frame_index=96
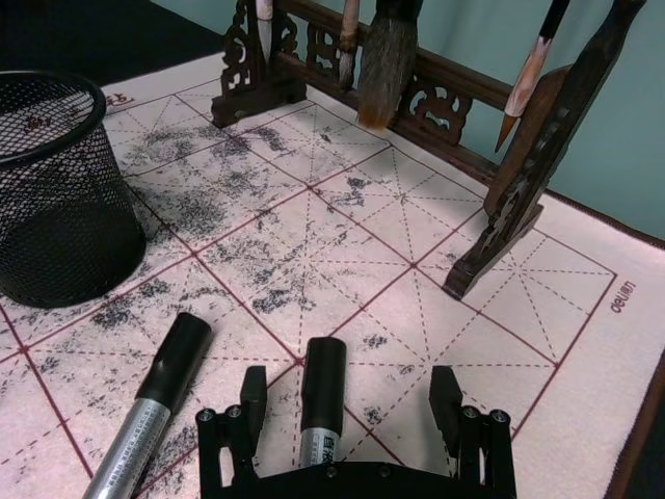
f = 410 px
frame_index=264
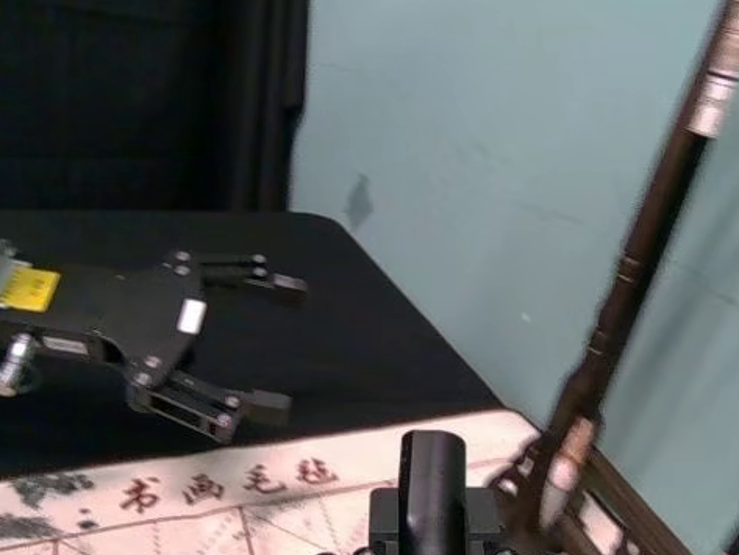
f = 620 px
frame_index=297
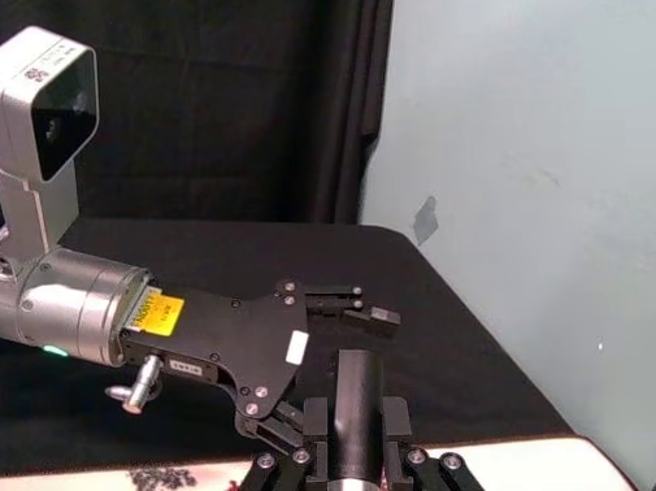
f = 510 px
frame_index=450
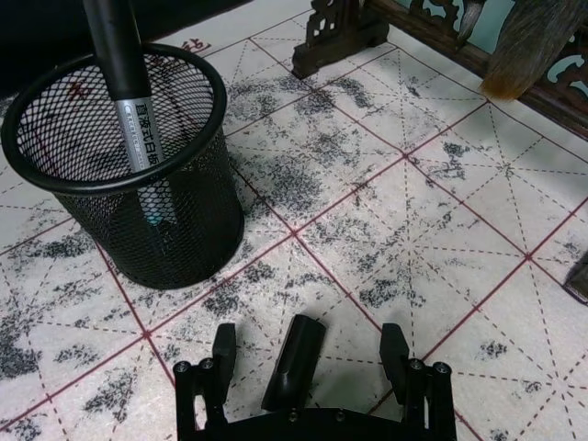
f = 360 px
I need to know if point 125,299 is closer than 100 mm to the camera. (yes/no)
No.
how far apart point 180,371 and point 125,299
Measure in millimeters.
89 mm.
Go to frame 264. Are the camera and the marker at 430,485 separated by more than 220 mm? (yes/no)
No.
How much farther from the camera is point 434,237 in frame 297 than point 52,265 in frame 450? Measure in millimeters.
490 mm.
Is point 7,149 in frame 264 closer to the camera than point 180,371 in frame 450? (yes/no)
No.
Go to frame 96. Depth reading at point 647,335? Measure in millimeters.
240 mm.
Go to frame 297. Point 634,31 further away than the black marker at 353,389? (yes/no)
Yes.
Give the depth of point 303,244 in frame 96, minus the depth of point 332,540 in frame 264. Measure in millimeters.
-90 mm.
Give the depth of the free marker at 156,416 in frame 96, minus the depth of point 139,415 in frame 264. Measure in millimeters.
-260 mm.
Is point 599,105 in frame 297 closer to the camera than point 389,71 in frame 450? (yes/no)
No.
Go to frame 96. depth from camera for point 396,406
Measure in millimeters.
201 mm.
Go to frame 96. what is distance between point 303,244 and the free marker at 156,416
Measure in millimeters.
135 mm.
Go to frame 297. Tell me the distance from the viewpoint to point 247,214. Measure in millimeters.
962 mm.
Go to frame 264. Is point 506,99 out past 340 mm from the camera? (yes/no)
Yes.
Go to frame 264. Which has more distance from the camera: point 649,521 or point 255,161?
Point 255,161.
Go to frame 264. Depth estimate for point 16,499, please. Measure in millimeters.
358 mm.
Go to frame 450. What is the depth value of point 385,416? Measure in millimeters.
170 mm.
